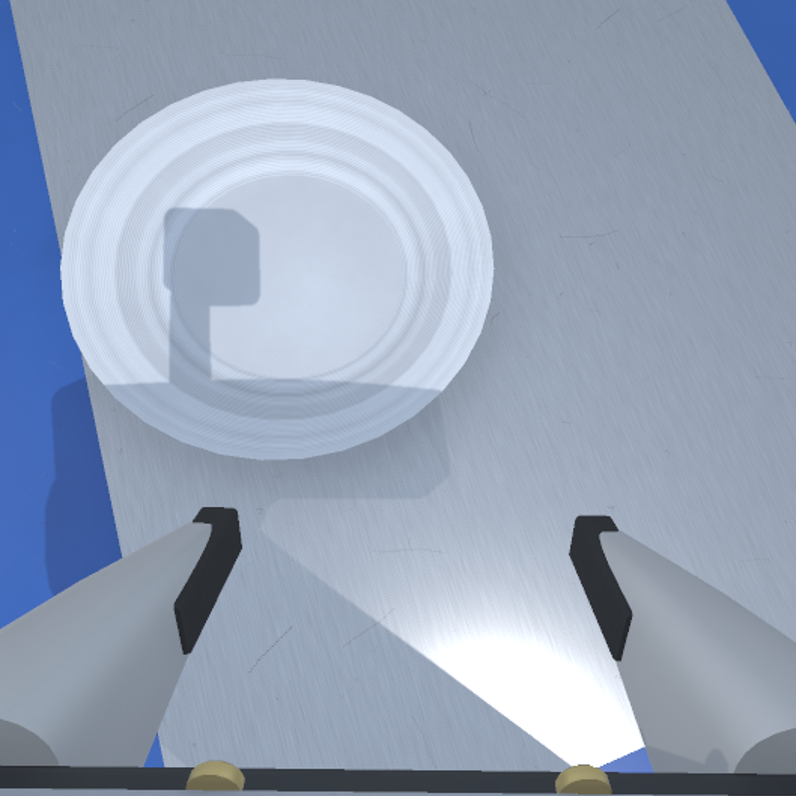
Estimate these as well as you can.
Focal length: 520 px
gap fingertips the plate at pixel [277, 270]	17.7 cm
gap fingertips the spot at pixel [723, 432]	20.3 cm
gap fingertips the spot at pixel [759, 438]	21.7 cm
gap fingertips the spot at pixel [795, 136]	34.0 cm
